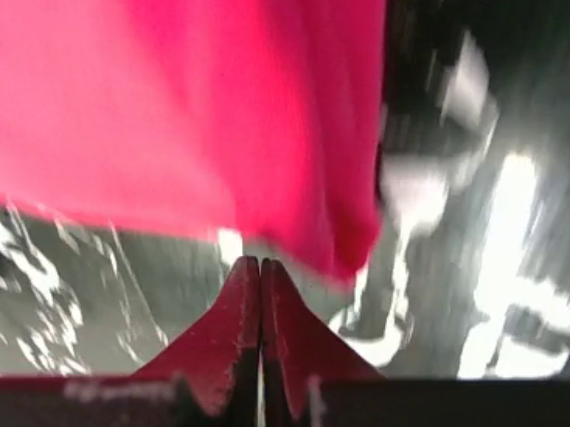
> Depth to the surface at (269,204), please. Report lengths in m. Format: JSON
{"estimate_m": 0.107}
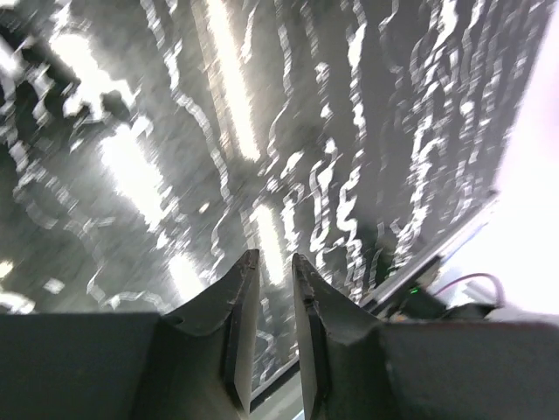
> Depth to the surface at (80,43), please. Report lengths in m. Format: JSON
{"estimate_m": 0.155}
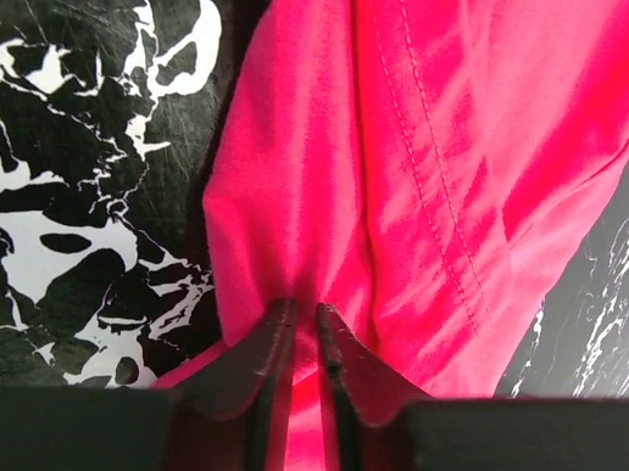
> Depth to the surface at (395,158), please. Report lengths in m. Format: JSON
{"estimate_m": 0.131}
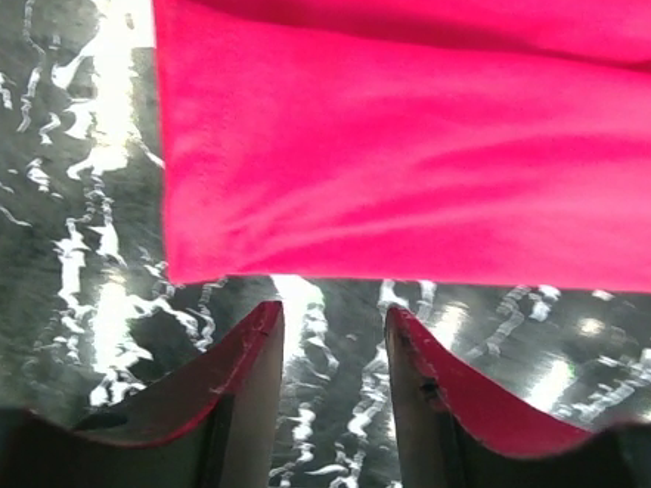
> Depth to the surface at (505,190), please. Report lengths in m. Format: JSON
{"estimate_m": 0.236}
